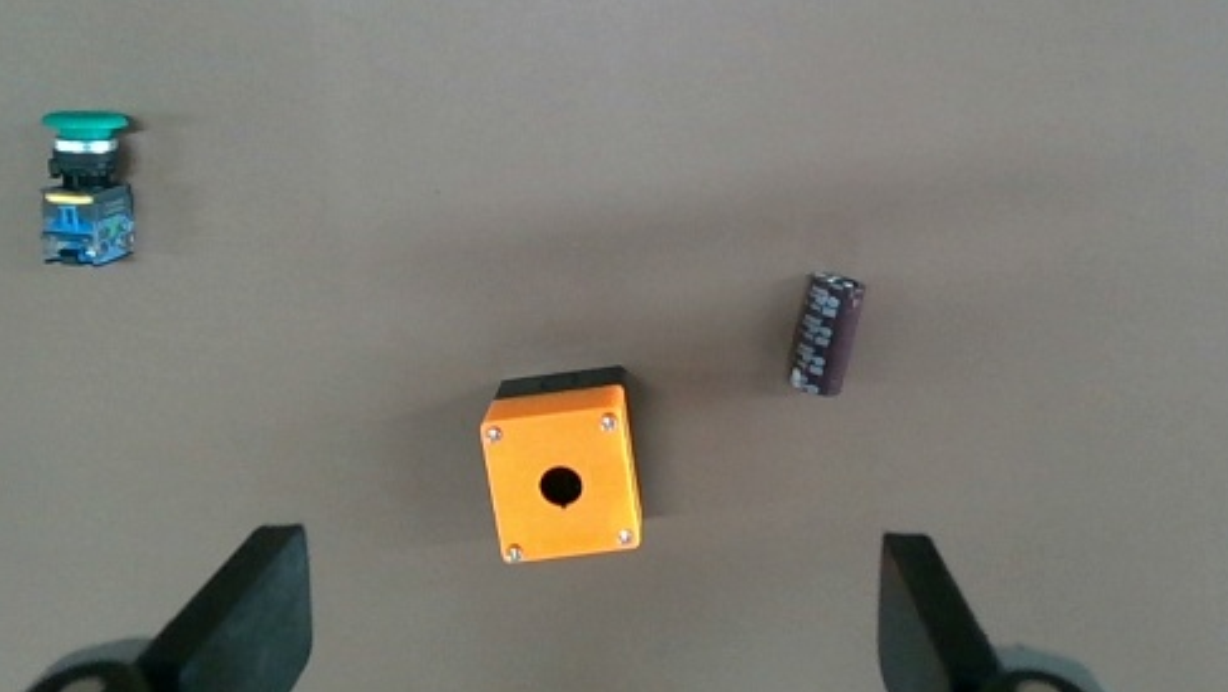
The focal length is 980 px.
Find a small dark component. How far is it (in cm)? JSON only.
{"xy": [831, 310], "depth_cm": 52.0}
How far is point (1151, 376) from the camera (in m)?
0.56
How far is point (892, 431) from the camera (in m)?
0.56
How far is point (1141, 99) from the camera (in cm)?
52.8
